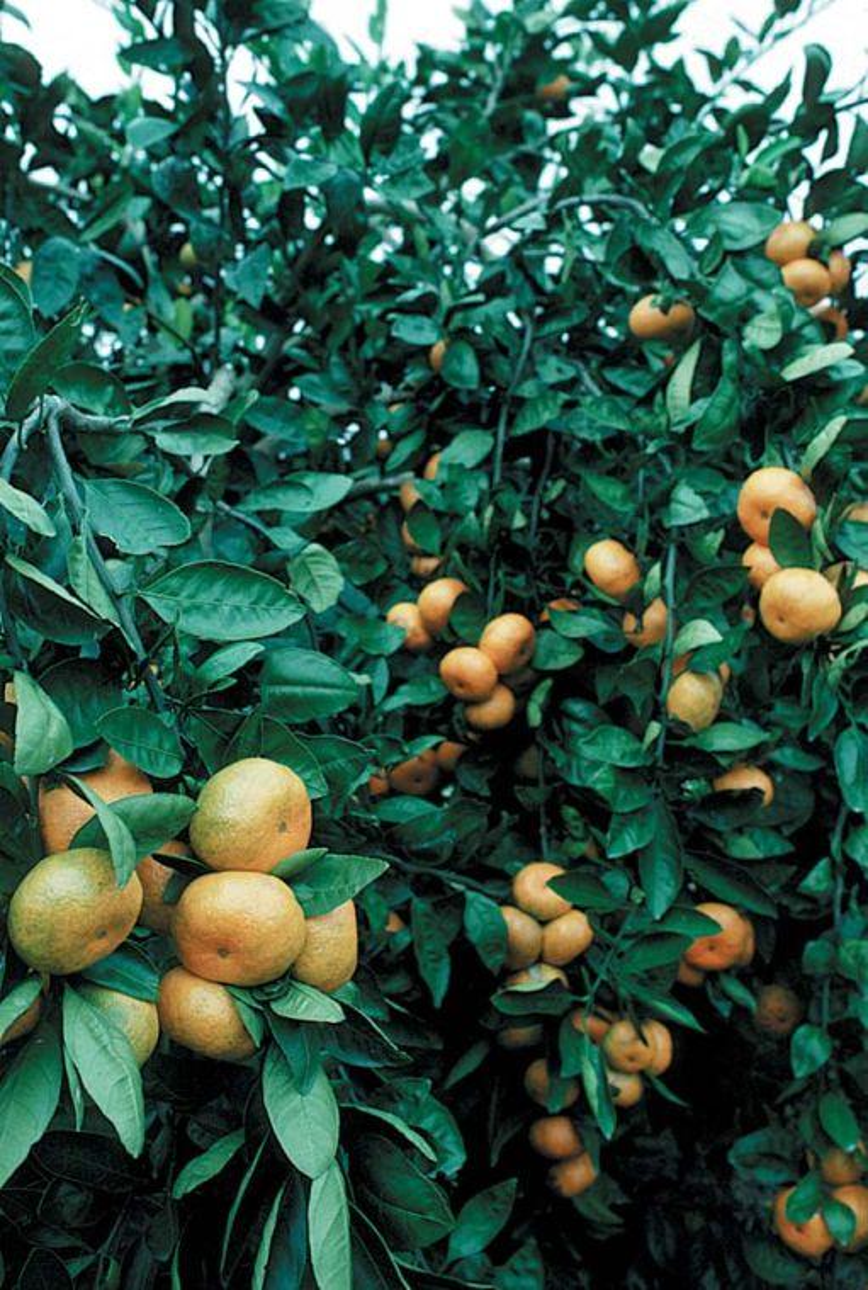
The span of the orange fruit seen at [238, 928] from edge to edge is 7 cm.
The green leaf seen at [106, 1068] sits 82 cm from the camera.
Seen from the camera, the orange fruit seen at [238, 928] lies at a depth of 88 cm.
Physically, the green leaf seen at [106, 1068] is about 9 cm in length.
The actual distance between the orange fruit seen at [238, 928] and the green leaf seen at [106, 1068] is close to 10 cm.
